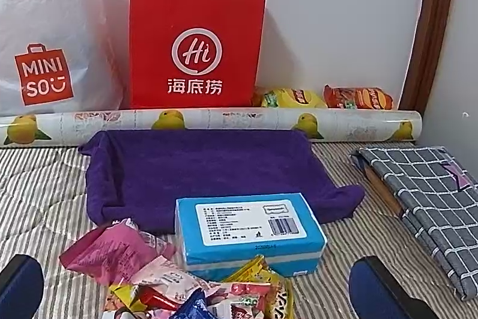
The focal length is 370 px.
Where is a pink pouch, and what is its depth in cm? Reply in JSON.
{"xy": [113, 250], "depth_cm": 34.8}
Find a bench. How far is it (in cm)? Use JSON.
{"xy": [11, 205], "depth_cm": 46.7}
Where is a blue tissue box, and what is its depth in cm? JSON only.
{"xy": [248, 235], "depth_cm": 37.6}
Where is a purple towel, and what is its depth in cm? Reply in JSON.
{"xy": [203, 166], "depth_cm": 58.3}
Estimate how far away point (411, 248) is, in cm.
44.5
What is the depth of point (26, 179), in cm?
52.0
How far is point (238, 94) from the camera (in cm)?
65.9
